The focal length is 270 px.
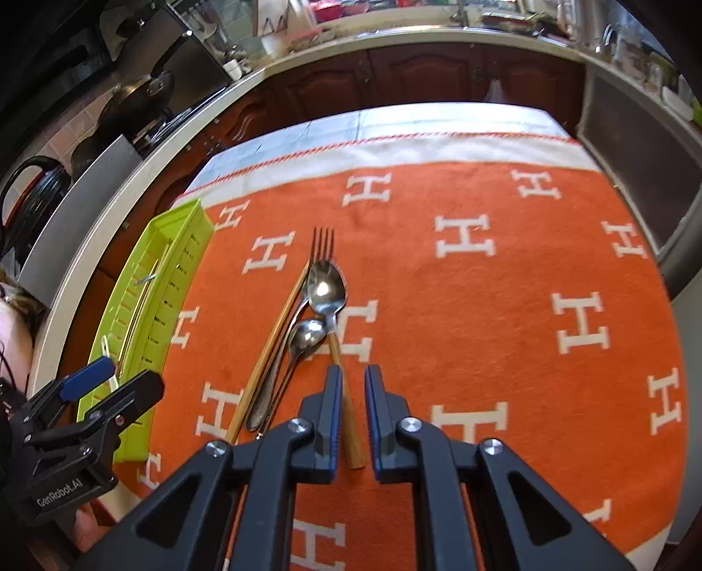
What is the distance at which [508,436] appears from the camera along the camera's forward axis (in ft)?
0.40

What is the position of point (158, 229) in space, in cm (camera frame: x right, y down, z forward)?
(-27.9, -10.6, 30.3)

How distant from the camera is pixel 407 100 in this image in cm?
69.7

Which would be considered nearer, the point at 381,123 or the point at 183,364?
the point at 183,364

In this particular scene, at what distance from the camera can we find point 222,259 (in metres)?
0.26

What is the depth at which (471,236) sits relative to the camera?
19.3 cm

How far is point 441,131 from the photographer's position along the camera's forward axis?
28.4 cm

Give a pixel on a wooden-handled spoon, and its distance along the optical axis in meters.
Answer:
(327, 289), 0.195 meters

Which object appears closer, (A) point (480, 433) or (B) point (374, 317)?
(A) point (480, 433)

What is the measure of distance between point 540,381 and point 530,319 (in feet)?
0.14

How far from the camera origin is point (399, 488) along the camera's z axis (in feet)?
0.41

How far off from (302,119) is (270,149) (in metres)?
0.61

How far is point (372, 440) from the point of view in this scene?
0.08 m

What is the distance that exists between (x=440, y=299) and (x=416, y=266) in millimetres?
33

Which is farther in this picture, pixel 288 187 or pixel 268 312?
pixel 288 187

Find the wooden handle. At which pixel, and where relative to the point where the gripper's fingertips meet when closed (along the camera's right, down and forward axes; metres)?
(349, 417), offset (-0.003, 0.032, 0.020)

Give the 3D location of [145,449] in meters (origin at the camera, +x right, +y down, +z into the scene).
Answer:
(-0.196, 0.139, 0.169)

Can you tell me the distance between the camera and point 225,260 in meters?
0.26

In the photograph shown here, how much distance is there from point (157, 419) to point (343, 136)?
1.358 feet
